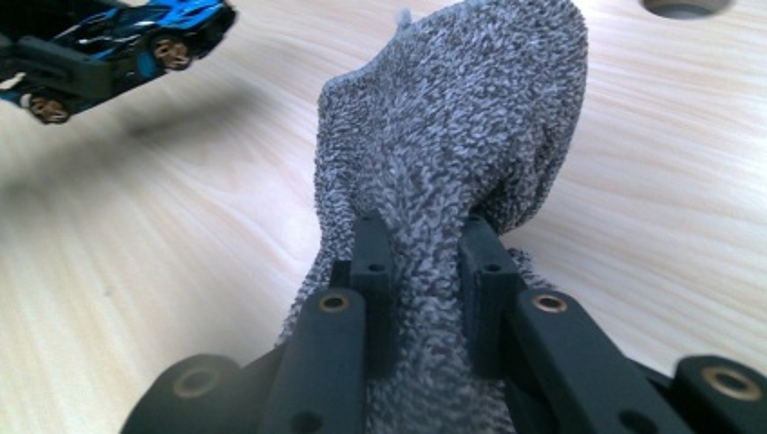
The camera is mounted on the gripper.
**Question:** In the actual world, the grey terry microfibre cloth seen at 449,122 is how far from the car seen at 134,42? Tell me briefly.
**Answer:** About 8.3 inches, straight-line.

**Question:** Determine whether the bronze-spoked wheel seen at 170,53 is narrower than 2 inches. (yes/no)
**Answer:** yes

